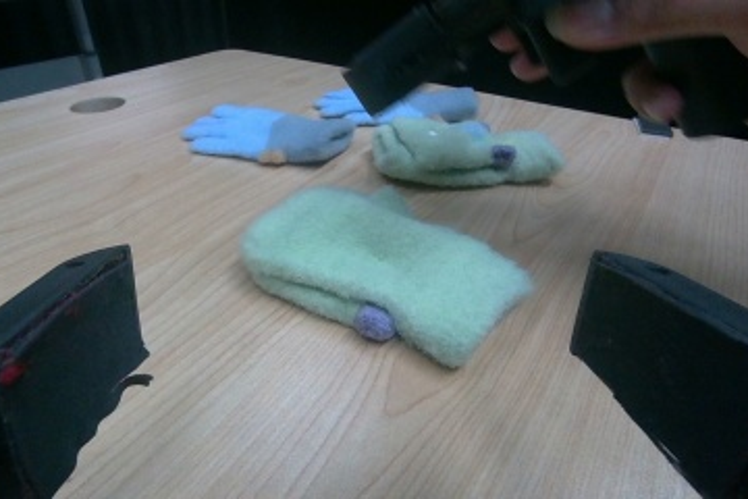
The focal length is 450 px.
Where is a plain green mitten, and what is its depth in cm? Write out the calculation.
Position in the image: (399, 277)
Opposite edges: (266, 212), (498, 318)
Size in the image = sqrt((498 - 266)^2 + (318 - 212)^2) = 255 px
True size ≈ 10.7 cm
Depth = focal length * true size / size in the image = 450 * 10.7 / 255 = 18.9 cm
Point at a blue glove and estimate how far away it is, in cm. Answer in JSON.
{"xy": [256, 134], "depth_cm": 33.0}
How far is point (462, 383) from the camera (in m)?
0.159
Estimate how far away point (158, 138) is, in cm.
35.2
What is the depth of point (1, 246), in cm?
23.2
